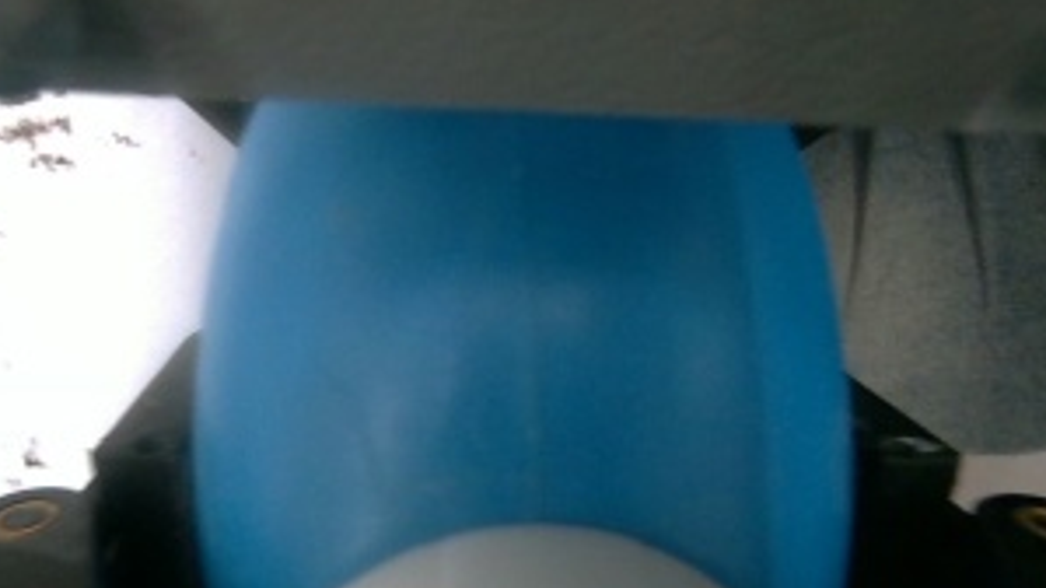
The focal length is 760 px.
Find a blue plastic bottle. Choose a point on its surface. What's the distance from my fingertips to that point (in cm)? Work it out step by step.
Where the fingertips would meet: pixel (478, 397), depth ~ 11.4 cm
Blue plastic bottle: pixel (523, 341), depth ~ 6.4 cm
Forward = object depth - fingertip depth = 6.4 - 11.4 = -5.0 cm
Right of the fingertips ~ 0.0 cm
Down from the fingertips ~ -0.8 cm
Distance = sqrt(forward**2 + right**2 + down**2) = sqrt((-5.0)**2 + 0.0**2 + (-0.8)**2) = 5.1 cm
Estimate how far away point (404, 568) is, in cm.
6.1
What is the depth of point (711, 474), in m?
0.07
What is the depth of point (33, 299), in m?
0.27
